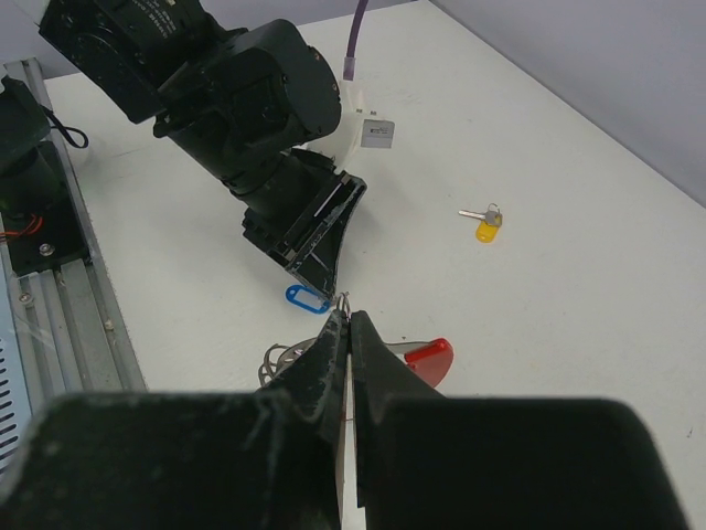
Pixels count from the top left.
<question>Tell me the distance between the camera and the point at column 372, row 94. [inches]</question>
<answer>26.0</answer>
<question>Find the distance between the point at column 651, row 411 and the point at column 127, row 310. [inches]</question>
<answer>20.3</answer>
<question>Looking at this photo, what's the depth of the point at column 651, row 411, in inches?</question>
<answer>15.9</answer>
